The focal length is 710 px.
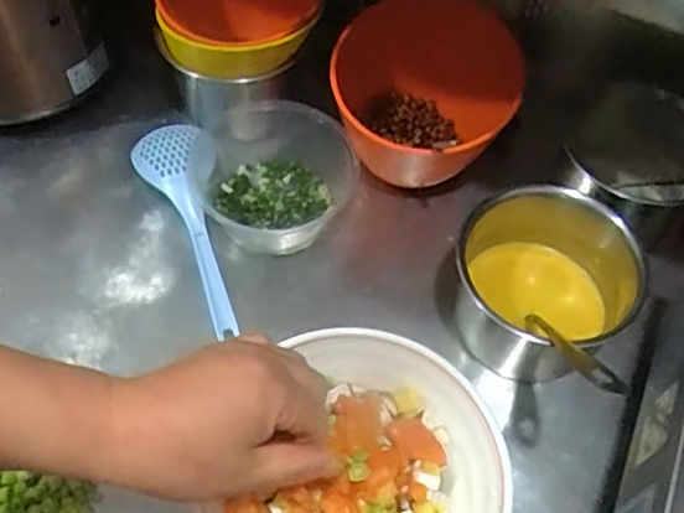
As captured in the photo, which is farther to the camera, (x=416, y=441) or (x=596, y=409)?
(x=596, y=409)

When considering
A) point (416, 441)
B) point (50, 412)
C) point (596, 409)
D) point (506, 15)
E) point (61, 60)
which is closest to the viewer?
point (50, 412)

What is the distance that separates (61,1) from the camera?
577 mm

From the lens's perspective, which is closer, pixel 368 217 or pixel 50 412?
pixel 50 412

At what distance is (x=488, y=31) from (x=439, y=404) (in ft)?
1.335

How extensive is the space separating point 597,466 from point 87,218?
0.471 metres

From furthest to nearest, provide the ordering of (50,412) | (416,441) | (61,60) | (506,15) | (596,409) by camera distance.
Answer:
(506,15), (61,60), (596,409), (416,441), (50,412)

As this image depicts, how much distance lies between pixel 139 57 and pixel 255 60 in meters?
0.146

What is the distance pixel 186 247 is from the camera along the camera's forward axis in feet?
2.049

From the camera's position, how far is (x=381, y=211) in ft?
2.169

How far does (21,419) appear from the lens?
318 millimetres

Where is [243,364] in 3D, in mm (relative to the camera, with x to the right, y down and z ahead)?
(-50, 55, 361)

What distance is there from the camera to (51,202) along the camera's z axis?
2.104ft

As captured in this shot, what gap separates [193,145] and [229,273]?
12.2 cm

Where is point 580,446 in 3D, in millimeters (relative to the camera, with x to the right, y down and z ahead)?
(183, 146, 546)

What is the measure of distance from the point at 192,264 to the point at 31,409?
1.006 feet

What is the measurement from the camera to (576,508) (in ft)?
1.706

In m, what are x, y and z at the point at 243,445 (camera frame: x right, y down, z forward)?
(-0.049, 0.093, 0.351)

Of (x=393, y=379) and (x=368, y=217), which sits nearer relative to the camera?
(x=393, y=379)

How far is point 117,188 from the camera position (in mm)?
653

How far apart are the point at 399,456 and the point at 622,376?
221mm

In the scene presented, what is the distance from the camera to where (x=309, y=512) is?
438 mm

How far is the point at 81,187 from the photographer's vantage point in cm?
65.1
